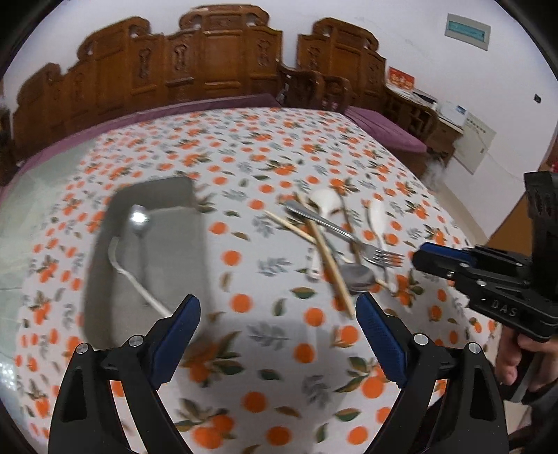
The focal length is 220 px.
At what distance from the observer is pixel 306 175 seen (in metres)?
0.372

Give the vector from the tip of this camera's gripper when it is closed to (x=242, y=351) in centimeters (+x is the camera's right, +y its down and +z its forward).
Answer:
(-3.4, 7.3, 5.0)

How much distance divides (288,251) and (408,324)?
0.178m

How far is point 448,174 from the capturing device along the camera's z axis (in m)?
1.337

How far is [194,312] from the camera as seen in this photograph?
0.103m

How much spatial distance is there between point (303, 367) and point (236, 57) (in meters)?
1.395

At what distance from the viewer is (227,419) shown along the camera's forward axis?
0.136 meters

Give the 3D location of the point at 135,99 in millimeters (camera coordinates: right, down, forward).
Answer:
(-836, -804, 843)

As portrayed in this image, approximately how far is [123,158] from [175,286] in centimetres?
36.4

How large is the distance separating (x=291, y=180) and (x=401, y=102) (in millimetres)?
1368

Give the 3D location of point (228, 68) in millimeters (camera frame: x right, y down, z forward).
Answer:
(-287, -973, 929)

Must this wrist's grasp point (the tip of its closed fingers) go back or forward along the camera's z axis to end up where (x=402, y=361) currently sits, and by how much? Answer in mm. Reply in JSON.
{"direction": "back", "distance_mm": 70}

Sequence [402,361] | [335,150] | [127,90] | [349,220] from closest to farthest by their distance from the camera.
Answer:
1. [402,361]
2. [349,220]
3. [335,150]
4. [127,90]

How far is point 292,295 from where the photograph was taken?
226 mm

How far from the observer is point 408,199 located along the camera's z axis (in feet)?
1.236

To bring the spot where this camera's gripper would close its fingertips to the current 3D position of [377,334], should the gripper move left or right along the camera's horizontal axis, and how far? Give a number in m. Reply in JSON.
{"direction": "right", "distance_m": 0.045}

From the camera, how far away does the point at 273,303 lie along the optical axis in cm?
21.7

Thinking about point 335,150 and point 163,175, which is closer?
point 163,175

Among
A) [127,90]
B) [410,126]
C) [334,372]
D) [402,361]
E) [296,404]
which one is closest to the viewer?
[402,361]

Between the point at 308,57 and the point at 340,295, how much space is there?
143.2 centimetres

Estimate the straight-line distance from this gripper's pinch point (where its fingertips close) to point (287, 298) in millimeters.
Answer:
98

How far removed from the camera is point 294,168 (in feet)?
1.252

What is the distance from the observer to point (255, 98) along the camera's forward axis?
1.012 meters

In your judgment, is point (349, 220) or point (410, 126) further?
point (410, 126)

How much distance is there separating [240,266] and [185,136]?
38.4 cm

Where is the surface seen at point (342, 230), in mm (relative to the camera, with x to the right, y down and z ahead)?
(86, -9, 281)

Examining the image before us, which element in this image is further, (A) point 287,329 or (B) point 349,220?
(B) point 349,220
